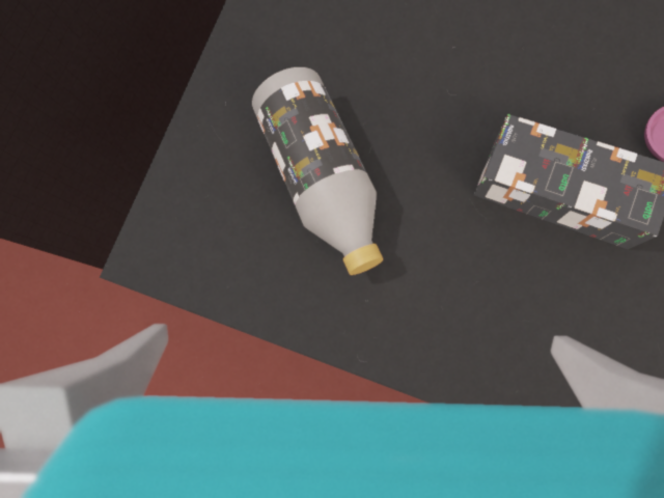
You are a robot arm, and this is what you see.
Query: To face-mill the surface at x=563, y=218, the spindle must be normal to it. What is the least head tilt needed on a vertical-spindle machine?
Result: Around 90°
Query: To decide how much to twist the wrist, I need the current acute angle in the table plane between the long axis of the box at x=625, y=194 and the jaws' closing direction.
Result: Around 22°
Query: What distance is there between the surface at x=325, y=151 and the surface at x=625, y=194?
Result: Around 233 mm
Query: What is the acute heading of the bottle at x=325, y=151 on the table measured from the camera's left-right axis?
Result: Around 67°
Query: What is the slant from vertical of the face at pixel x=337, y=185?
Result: Around 81°
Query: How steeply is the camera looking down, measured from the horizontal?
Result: Around 75°
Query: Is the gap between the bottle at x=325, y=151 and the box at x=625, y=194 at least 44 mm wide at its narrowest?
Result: Yep
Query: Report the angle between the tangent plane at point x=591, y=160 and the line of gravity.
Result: Around 90°
